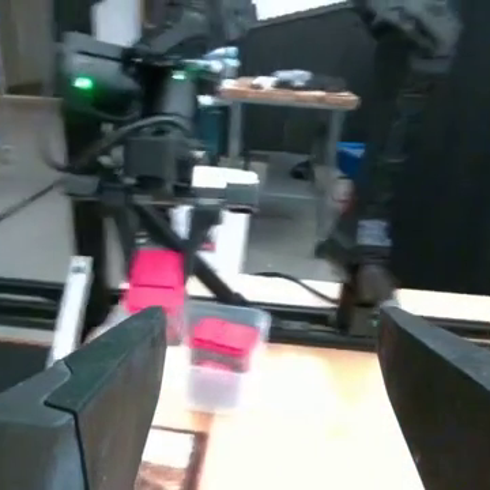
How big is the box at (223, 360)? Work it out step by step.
Physical size ≈ 13.0 cm
Edge pixels: (217, 412), (230, 307)
Apparent size = √((230 - 217)² + (412 - 307)²) = 106 px
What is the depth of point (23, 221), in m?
3.155
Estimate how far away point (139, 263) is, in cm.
41.1
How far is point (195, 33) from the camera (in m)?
0.387
